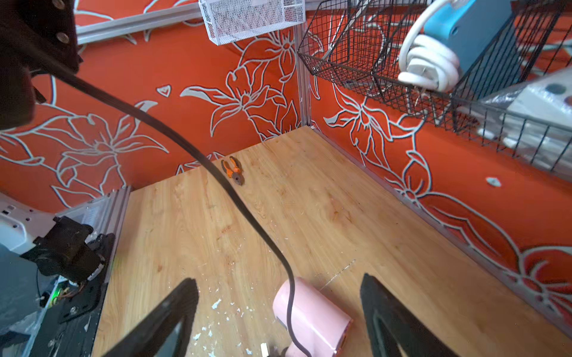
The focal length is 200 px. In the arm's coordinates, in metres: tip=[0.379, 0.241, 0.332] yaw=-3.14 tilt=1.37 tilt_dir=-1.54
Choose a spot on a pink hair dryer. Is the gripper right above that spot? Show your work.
Pink hair dryer: pixel (320, 322)
Going straight down, the gripper lands: below the picture
Offset right in the picture ≈ 0.028 m
Offset up in the picture ≈ 0.061 m
Picture right, in the arm's axes = (cos(yaw), sin(yaw)) = (cos(-3.14), sin(-3.14)) = (-1.000, -0.002)
Picture up, in the arm's axes = (-sin(yaw), cos(yaw)) = (0.002, -1.000)
Move = offset right × picture right + offset up × picture up = 0.028 × (-1.000, -0.002) + 0.061 × (0.002, -1.000) = (-0.028, -0.061) m
New position = tip + move = (0.379, 0.241) + (-0.028, -0.061) = (0.351, 0.180) m
Distance to move = √((-0.028)² + (-0.061)²) = 0.067 m
Lined up (within 0.02 m)? 0.067 ≥ 0.02, so no
